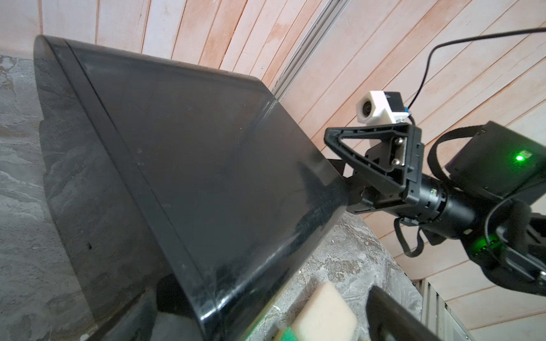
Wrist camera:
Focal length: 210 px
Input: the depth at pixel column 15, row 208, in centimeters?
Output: It's about 19.4 centimeters away.
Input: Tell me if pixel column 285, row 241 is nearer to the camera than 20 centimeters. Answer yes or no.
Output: yes
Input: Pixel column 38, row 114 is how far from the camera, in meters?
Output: It's roughly 0.258 meters from the lens.
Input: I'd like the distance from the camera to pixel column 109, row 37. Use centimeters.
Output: That's 37.1 centimeters.
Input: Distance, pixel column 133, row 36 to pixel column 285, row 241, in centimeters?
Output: Best guess: 46.9 centimeters.
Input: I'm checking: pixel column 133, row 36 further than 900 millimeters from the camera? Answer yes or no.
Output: no
